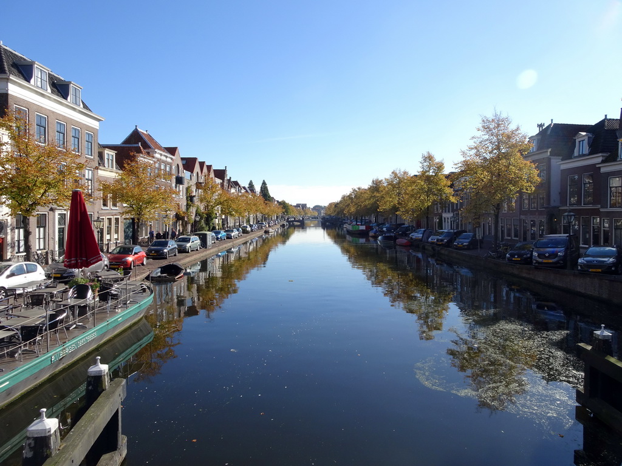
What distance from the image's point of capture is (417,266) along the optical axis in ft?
112

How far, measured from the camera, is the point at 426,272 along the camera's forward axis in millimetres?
30875

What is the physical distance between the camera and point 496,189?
3347 centimetres

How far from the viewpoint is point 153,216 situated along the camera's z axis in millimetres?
33938

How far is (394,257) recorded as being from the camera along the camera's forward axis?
135ft

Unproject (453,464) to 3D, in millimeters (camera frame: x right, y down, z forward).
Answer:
(2294, 3731, 6973)

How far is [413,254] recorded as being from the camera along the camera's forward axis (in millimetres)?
44688

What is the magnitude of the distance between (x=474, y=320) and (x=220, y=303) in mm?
10683

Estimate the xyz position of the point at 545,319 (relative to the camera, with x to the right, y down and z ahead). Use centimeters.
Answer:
(904, 334, 1672)

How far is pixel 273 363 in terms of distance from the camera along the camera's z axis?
11.6 m

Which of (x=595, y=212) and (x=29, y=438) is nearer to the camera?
(x=29, y=438)

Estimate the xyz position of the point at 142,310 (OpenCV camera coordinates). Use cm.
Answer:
(-622, 288, 1598)

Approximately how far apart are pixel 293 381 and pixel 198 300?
10801 mm

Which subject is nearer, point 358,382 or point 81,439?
point 81,439

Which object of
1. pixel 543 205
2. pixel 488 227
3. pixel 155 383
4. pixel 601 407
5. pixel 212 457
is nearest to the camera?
pixel 212 457

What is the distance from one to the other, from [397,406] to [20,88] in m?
28.7

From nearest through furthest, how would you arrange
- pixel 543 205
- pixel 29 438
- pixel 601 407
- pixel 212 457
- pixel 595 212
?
pixel 29 438 < pixel 212 457 < pixel 601 407 < pixel 595 212 < pixel 543 205

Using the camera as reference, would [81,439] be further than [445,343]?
No

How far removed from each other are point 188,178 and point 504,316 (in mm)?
57256

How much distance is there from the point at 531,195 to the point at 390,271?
18.7m

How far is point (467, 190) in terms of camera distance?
44906mm

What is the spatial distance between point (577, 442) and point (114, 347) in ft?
38.5

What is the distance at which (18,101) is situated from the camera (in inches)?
1023
